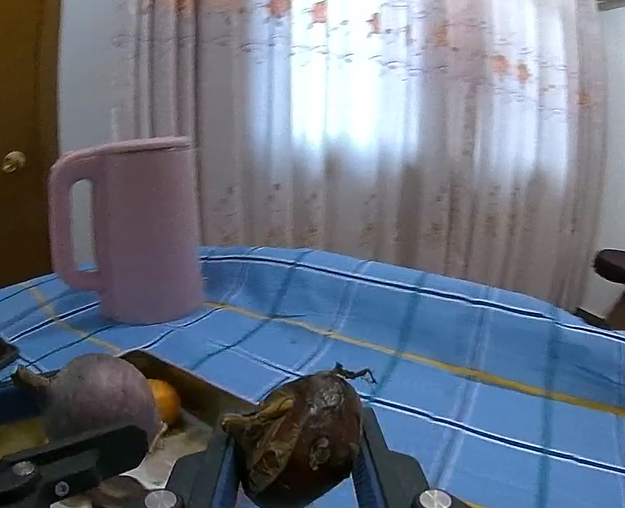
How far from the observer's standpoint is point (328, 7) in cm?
112.8

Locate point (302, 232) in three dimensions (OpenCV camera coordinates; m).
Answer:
(-0.030, -0.066, 1.267)

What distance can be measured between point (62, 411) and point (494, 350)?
0.365 m

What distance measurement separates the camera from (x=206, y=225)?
1.132 meters

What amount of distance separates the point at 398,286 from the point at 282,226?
767 millimetres

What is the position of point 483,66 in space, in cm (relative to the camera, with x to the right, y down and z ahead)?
(66.0, -74.5, 141.7)

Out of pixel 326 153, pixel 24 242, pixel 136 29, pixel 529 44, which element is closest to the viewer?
pixel 136 29

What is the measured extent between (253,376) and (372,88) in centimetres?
114.7

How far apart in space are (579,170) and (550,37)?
2.353 feet

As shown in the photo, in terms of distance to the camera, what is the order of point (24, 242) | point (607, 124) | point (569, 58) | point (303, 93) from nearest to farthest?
point (24, 242) → point (303, 93) → point (569, 58) → point (607, 124)

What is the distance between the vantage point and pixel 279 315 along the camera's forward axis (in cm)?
47.6

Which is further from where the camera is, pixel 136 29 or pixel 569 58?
pixel 569 58

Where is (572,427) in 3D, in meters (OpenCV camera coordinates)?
(0.223, 0.137, 0.281)

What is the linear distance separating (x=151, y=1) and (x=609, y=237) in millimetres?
2482

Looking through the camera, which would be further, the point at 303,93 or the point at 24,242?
the point at 303,93

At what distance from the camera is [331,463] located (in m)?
0.086

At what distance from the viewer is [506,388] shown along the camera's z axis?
13.40 inches

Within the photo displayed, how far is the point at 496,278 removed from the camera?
1.758 metres

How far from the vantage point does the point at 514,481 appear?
0.234 meters

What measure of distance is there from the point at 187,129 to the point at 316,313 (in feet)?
2.459

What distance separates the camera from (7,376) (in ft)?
1.063

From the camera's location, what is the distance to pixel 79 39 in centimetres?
87.4

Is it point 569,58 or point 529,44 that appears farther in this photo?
point 569,58
